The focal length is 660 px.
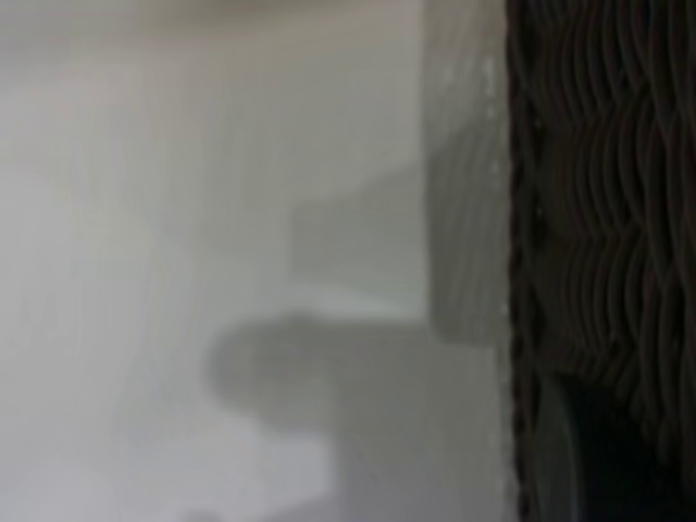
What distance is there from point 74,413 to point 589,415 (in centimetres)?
16.0

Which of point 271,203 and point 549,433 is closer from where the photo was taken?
point 549,433

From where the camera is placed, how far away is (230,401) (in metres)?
0.21

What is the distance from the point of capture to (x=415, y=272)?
0.22 meters

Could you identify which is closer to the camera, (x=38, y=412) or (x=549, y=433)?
(x=549, y=433)

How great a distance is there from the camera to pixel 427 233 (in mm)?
220

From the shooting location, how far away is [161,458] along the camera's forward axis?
20.5 centimetres

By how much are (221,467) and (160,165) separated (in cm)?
9.9

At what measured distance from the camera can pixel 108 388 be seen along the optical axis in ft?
0.68

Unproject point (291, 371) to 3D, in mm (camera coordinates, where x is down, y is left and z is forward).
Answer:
(33, 20, 211)

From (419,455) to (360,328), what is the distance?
4.3cm

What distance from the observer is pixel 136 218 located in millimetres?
217

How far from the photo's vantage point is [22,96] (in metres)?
0.22

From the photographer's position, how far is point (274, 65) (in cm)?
22.7

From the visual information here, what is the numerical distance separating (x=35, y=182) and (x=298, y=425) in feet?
0.38

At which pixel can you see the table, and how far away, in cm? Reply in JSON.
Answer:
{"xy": [219, 219], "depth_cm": 21.8}

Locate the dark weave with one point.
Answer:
[610, 196]

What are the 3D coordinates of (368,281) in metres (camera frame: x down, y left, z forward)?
(0.004, -0.004, 0.217)

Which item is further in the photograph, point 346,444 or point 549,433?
point 346,444
